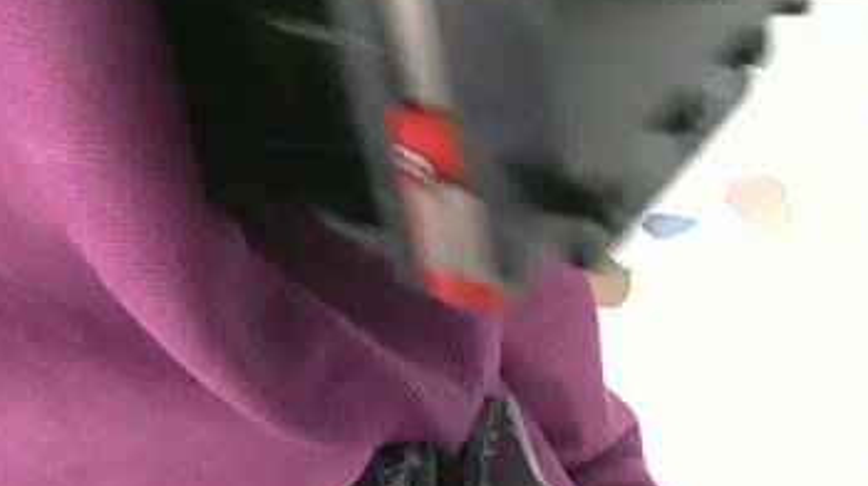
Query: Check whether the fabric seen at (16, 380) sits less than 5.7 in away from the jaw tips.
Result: Yep
